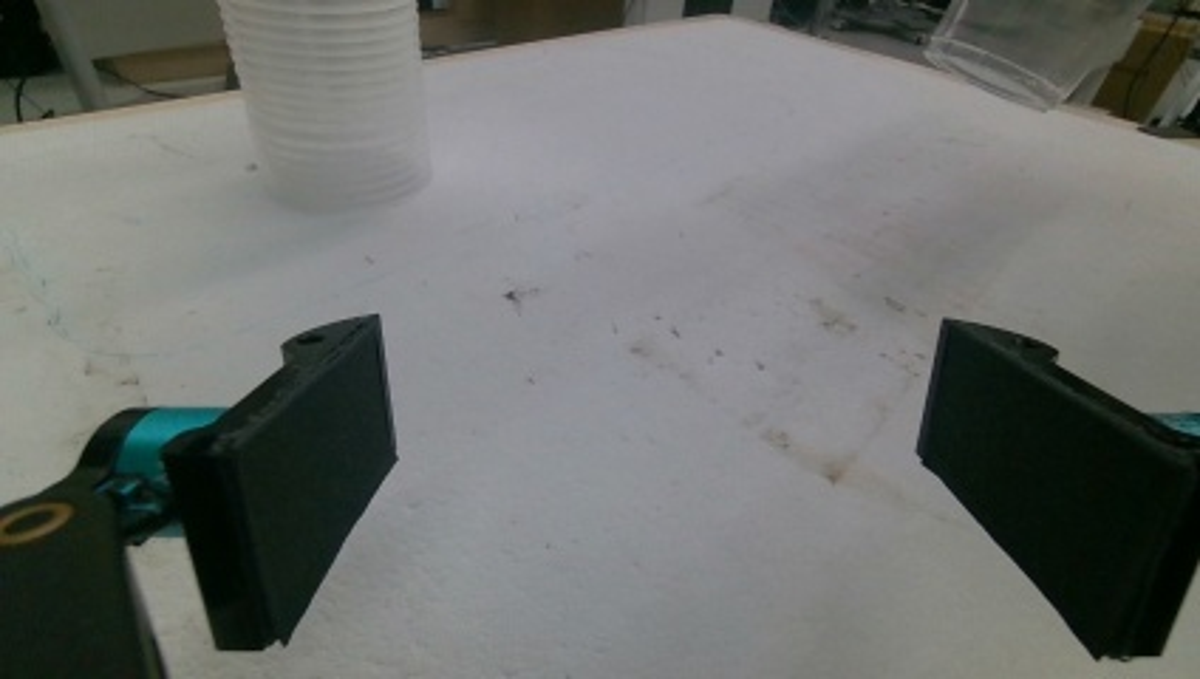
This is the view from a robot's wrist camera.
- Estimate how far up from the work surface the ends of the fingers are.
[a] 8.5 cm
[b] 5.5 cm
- [b] 5.5 cm
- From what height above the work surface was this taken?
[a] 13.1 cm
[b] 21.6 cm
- [a] 13.1 cm
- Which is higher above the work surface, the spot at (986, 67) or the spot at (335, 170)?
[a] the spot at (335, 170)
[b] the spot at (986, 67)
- [b] the spot at (986, 67)
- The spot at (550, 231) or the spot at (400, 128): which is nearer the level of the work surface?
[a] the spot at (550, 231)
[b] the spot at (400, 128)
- [a] the spot at (550, 231)
